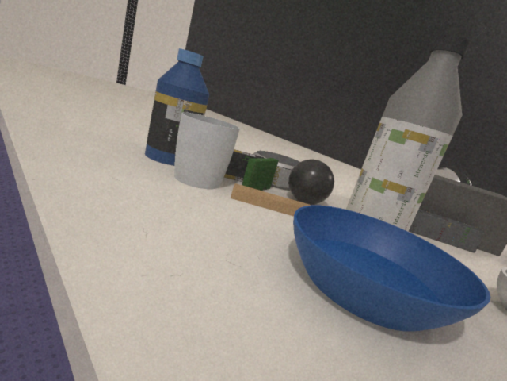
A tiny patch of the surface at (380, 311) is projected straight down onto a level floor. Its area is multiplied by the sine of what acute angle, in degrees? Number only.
33
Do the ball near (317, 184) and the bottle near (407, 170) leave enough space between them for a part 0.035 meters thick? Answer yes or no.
no
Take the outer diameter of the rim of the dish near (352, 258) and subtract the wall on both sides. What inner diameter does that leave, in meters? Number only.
0.127
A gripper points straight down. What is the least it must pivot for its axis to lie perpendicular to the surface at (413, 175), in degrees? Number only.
90
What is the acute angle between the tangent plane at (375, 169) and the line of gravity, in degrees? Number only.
0
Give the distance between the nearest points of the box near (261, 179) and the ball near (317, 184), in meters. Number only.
0.020
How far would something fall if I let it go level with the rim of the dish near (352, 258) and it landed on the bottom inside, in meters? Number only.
0.026
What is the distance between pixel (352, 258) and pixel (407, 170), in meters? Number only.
0.111
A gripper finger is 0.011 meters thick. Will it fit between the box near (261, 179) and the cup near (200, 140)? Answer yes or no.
yes
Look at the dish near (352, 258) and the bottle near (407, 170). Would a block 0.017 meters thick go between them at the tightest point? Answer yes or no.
yes
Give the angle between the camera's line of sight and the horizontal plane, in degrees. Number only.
16
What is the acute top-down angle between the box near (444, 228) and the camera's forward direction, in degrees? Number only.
82
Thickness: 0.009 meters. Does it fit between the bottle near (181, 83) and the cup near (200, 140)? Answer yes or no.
yes
